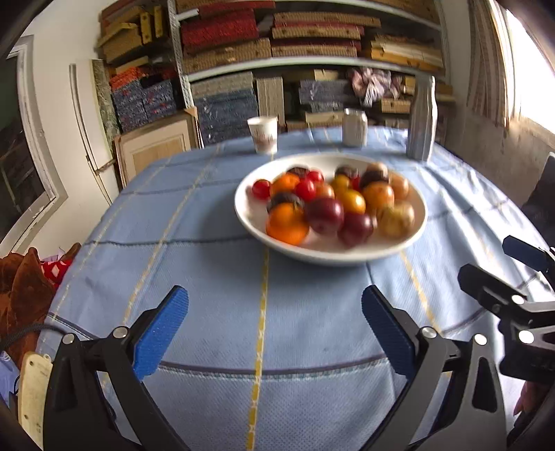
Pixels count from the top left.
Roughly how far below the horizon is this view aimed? 39 degrees
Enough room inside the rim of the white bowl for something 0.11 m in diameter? yes
